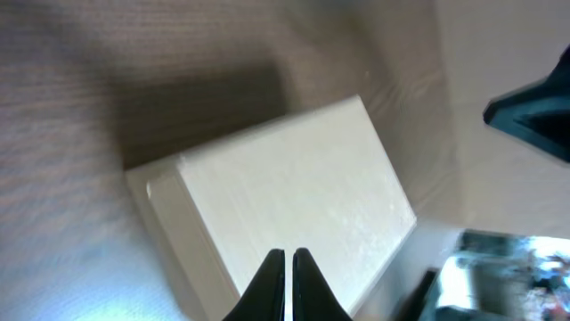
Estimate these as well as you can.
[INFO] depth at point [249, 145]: 19 cm
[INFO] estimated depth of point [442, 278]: 66 cm
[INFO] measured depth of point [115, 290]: 22 cm
